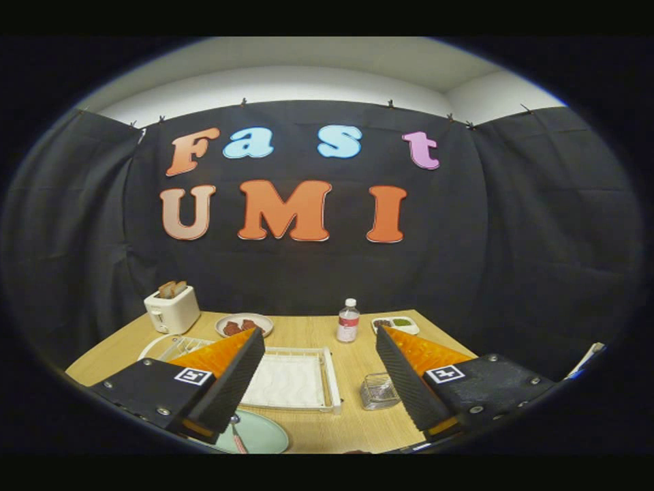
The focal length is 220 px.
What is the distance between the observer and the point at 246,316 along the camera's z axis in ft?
2.505

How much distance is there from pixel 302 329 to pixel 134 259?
0.922m

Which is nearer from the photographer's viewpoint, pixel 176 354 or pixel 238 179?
pixel 176 354

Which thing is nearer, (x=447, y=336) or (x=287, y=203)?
(x=447, y=336)

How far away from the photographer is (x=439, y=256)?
2.867ft

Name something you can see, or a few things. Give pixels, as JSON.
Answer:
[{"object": "table", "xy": [349, 425]}, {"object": "water bottle", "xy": [347, 321]}]

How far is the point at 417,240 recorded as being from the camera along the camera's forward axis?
2.845ft

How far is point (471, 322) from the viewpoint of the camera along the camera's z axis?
2.979 ft

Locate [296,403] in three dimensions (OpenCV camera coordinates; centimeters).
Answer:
(-5.8, 37.0, 34.4)

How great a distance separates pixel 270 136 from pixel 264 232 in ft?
1.535

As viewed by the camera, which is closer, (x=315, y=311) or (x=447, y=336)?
(x=447, y=336)

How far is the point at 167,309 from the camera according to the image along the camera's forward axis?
529 millimetres

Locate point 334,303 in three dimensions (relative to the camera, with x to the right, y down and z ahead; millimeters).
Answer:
(33, 269, 872)

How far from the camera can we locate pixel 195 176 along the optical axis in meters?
0.802

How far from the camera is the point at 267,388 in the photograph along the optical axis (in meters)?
0.386

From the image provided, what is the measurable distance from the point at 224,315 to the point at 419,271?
827 mm

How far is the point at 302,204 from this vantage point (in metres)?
0.834

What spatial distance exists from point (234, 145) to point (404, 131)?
733mm
